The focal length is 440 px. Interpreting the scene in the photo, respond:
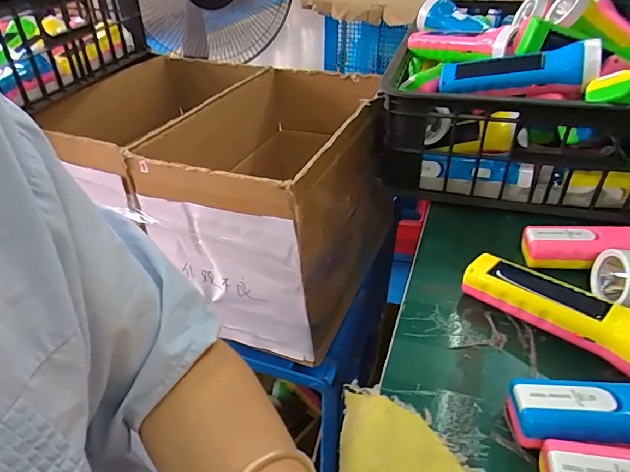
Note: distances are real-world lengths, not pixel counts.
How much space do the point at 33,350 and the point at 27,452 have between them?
0.039 m

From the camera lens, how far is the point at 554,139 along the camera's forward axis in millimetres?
519

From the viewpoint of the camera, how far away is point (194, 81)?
76.8 cm

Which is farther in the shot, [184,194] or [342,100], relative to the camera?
[342,100]

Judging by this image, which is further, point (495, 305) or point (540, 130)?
point (540, 130)

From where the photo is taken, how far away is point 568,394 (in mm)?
286

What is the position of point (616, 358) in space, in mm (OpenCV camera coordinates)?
(222, 91, 320)

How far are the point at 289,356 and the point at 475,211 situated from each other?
288 mm

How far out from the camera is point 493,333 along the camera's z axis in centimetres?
37.2

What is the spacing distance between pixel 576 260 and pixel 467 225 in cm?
12.0

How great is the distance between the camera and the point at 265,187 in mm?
411

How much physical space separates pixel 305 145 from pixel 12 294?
25.43 inches

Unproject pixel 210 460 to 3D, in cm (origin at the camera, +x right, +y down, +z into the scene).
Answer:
(-5.6, 12.0, 23.2)

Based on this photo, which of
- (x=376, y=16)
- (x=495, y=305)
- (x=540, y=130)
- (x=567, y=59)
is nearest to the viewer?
(x=495, y=305)

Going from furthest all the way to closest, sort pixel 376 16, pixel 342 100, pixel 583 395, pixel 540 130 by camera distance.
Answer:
pixel 376 16, pixel 342 100, pixel 540 130, pixel 583 395

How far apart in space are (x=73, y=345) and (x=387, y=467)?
0.205 metres

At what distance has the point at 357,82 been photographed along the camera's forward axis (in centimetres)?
66.3

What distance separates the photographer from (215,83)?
2.485 feet

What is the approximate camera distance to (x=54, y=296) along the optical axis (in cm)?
18.5

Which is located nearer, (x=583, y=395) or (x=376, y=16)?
(x=583, y=395)

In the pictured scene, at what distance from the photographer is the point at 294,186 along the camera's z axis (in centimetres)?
40.9

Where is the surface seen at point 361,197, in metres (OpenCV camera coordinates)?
(0.063, -0.053, 0.595)

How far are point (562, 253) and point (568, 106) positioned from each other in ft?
0.467
